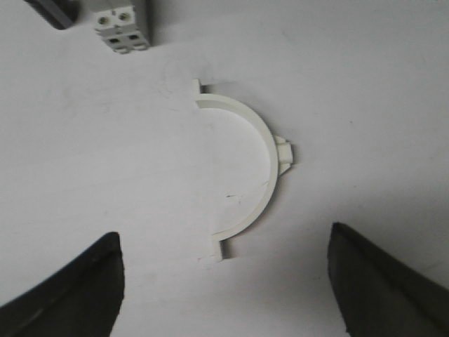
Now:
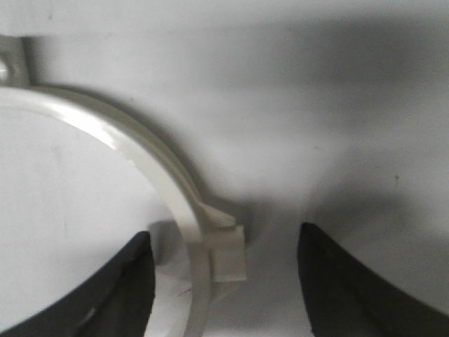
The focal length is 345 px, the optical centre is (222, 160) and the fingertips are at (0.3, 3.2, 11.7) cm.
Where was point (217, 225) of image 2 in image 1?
[279, 142]
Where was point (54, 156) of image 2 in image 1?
[210, 127]
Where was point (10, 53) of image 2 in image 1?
[200, 86]
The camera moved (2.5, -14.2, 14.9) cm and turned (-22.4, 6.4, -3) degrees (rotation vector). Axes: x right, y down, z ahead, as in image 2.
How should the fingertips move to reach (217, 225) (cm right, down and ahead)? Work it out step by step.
In image 1: (279, 142)
Lens distortion: small
Corrected for the turn = (279, 142) rotated by (22.4, -6.4, 3) degrees = (248, 0)
Shift in y = 0 - 225 = -225 px
Pixels from centre = 0 - 160 = -160 px
Depth = (focal length * move down - pixels from centre * move ahead) / shift = (345 * (-14.2) - (-160) * 14.9) / (-225) = (-4899 - (-2384)) / (-225) = -2515 / (-225) = 11.2 cm
Right of the camera = (x - centre x) * depth / focal length = (217 - 222) * 11.2 / 345 = -0.2 cm
Down from the camera = (y - centre y) * depth / focal length = (225 - 160) * 11.2 / 345 = 2.1 cm
From the fingertips = (right, down, depth) - fingertips = (-0.2, 2.1, 11.2) - (0.3, 3.2, 11.7) = (-0.5, -1.1, -0.5) cm
Is that point where the fingertips would close? maybe
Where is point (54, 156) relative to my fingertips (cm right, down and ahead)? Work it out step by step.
In image 1: (210, 127)
Lens distortion: small
Corrected for the turn = (210, 127) rotated by (22.4, -6.4, 3) degrees = (172, -26)
Shift in y = -26 - 156 = -182 px
Pixels from centre = -26 - 160 = -186 px
Depth = (focal length * move down - pixels from centre * move ahead) / shift = (345 * (-14.2) - (-186) * 14.9) / (-182) = (-4899 - (-2771.4)) / (-182) = -2127.6 / (-182) = 11.7 cm
Right of the camera = (x - centre x) * depth / focal length = (54 - 222) * 11.7 / 345 = -5.7 cm
Down from the camera = (y - centre y) * depth / focal length = (156 - 160) * 11.7 / 345 = -0.1 cm
From the fingertips = (right, down, depth) - fingertips = (-5.7, -0.1, 11.7) - (0.3, 3.2, 11.7) = (-6.0, -3.3, 0.0) cm
Is that point where the fingertips would close? no
